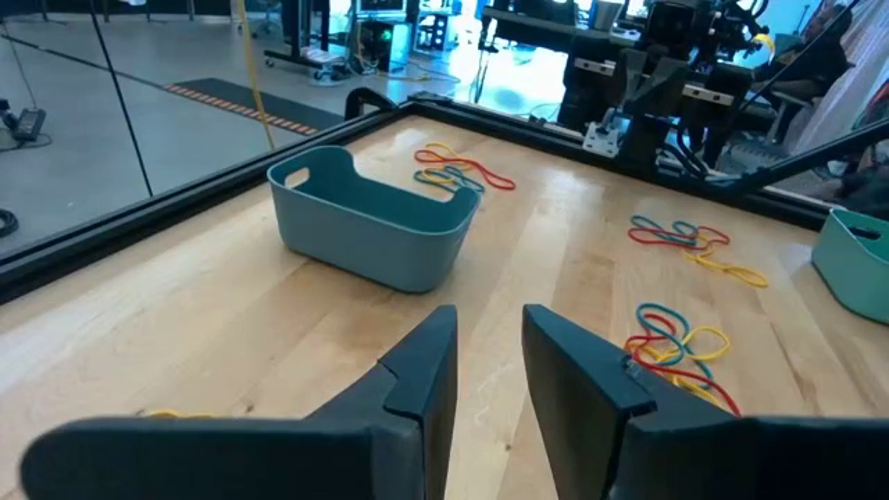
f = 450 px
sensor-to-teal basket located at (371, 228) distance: 12.2 in.
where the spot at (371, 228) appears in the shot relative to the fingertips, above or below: Above.
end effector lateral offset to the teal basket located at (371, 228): Left by 2.5 in.
